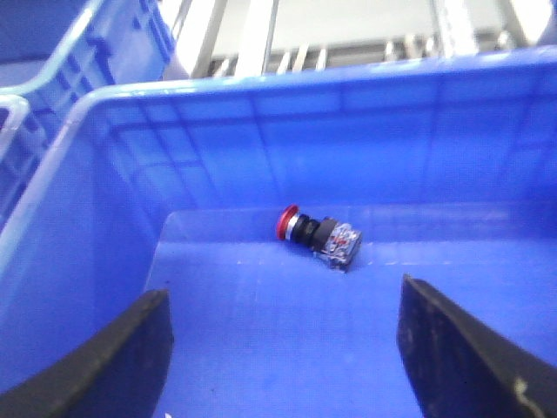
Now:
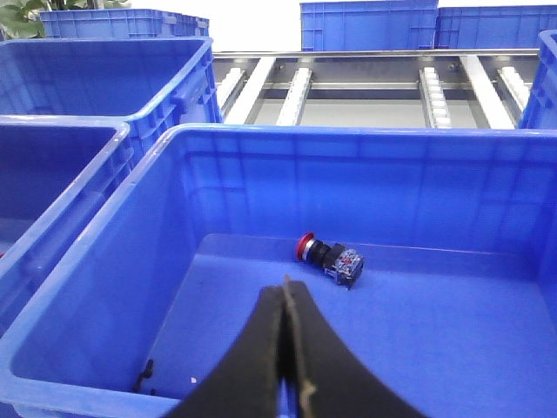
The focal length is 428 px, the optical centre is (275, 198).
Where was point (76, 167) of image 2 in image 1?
out of view
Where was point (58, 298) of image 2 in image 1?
out of view
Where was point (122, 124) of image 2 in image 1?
[17, 103]
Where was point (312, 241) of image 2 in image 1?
[297, 217]
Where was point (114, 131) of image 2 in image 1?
[7, 113]
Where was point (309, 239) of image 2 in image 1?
[292, 215]
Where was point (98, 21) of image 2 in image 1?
out of view
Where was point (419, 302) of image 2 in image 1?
[434, 283]
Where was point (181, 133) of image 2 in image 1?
[95, 107]
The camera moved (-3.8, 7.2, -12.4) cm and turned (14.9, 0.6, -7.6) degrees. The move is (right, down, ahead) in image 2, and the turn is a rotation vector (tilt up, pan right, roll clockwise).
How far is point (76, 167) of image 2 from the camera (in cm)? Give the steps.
Match in image 1: out of view, so can't triangulate
Estimated depth ≈ 54.6 cm
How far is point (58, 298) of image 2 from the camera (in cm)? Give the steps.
Match in image 1: out of view, so can't triangulate
Estimated depth ≈ 30.3 cm
